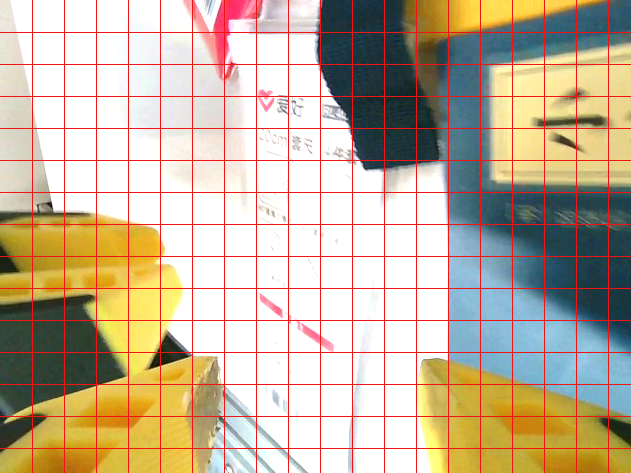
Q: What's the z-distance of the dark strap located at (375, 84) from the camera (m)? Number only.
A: 0.107
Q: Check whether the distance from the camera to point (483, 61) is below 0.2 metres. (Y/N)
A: Y.
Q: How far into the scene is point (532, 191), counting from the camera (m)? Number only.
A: 0.101
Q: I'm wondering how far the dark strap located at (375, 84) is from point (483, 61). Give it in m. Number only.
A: 0.028
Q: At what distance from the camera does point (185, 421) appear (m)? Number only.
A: 0.071
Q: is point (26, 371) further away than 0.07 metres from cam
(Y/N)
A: Y.
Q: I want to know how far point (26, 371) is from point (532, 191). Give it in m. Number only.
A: 0.150
